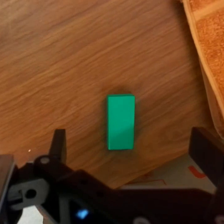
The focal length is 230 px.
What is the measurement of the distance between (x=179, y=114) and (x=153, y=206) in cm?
20.8

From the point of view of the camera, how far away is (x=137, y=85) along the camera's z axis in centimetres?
26.7

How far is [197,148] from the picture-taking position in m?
0.158

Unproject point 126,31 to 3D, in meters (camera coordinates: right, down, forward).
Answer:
(0.016, -0.087, 0.249)

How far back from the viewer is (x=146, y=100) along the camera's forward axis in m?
0.274

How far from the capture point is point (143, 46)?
0.256 metres

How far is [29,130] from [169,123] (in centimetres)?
16.9

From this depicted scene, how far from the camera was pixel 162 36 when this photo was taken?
25.7cm

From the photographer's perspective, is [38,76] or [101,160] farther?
[101,160]

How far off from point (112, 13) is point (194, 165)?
0.198 metres

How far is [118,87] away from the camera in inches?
10.42

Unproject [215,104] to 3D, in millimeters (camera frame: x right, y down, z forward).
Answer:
(112, -8, 262)

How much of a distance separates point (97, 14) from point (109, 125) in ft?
0.397

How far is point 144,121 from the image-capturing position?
0.280 m

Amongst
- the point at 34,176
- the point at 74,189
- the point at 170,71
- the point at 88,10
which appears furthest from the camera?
the point at 170,71

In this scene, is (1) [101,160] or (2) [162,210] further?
(1) [101,160]

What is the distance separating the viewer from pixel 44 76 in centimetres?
24.8
